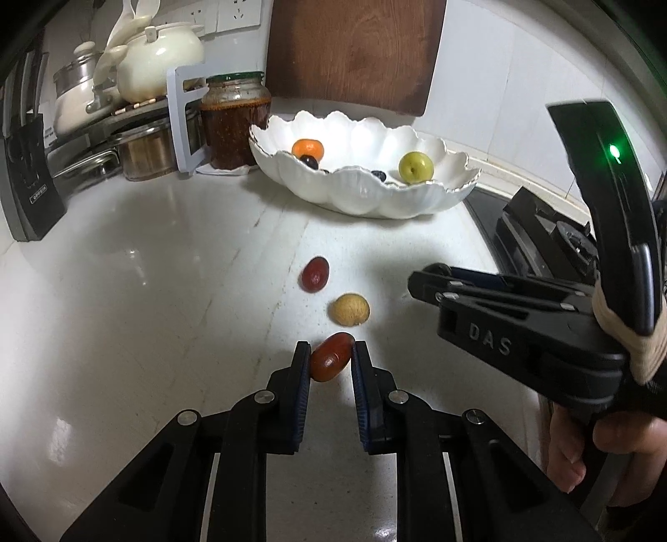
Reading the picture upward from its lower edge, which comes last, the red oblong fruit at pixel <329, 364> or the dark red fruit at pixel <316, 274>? the dark red fruit
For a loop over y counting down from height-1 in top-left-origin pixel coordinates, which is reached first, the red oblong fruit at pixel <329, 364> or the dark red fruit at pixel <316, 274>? the red oblong fruit
